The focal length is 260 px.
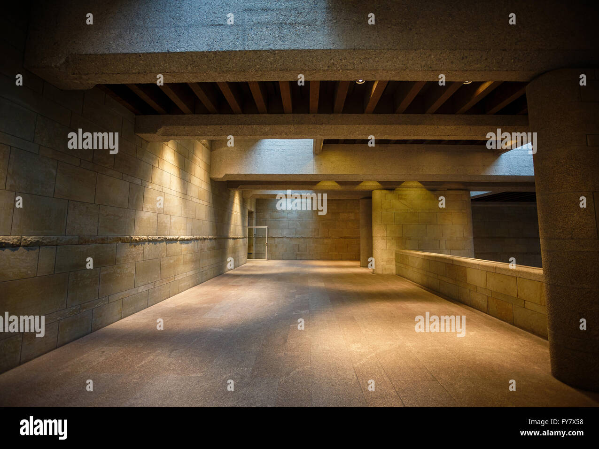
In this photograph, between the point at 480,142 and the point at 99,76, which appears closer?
the point at 99,76

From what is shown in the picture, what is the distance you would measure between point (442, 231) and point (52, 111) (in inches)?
465

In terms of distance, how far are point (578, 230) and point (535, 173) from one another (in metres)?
0.73

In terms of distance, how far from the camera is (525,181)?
8513mm

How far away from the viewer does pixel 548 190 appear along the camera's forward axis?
2.64 m

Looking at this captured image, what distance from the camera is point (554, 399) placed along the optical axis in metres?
2.22

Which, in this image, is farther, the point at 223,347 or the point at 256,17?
the point at 223,347

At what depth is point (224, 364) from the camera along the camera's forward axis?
9.42ft

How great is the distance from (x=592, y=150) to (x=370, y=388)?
3.14 m

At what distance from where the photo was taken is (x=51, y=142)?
3.31 m

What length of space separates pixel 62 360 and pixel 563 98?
6.14 m

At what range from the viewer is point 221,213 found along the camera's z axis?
9949 mm

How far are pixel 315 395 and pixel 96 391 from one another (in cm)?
196

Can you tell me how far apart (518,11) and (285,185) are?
27.8 feet

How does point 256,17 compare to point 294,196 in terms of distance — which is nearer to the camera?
point 256,17

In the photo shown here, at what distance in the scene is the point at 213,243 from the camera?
9.08m

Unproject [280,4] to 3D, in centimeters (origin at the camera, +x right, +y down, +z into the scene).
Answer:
(-20, -233, 275)

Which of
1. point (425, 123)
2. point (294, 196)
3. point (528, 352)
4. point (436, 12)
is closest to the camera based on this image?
point (436, 12)

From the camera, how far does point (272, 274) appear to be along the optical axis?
33.5 ft

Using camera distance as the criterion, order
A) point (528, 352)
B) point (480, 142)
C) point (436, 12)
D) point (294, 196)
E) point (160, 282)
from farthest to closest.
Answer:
point (294, 196)
point (480, 142)
point (160, 282)
point (528, 352)
point (436, 12)

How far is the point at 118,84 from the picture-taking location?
426 cm

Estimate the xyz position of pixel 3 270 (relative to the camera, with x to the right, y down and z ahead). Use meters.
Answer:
(-3.11, 0.48, 2.75)
